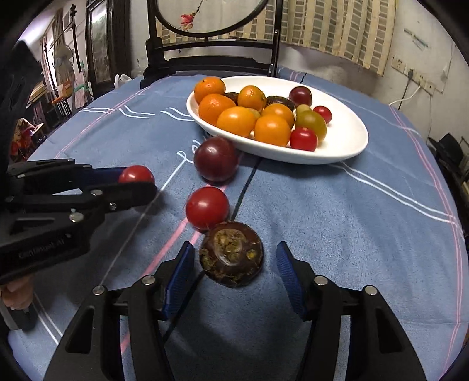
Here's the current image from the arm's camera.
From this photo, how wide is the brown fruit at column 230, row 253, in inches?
1.6
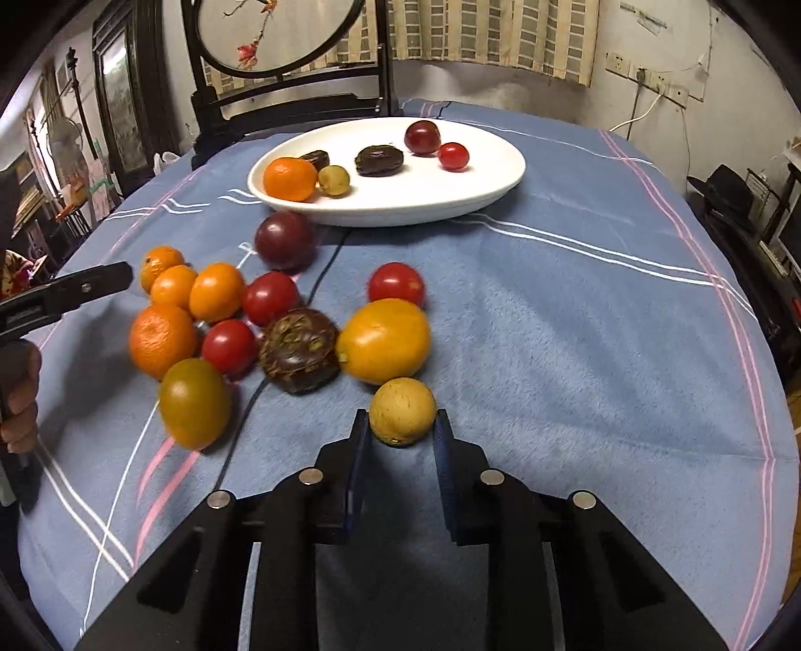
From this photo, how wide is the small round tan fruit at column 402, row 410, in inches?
1.0
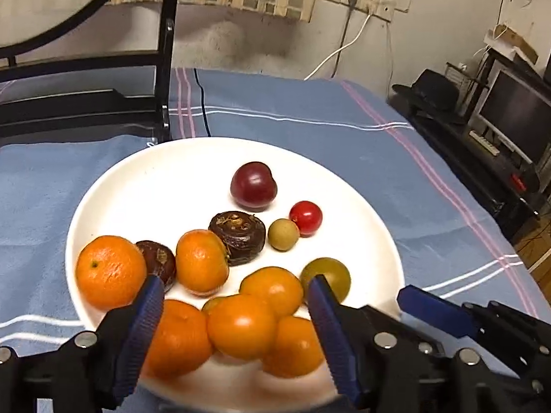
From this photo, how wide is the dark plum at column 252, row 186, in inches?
1.6
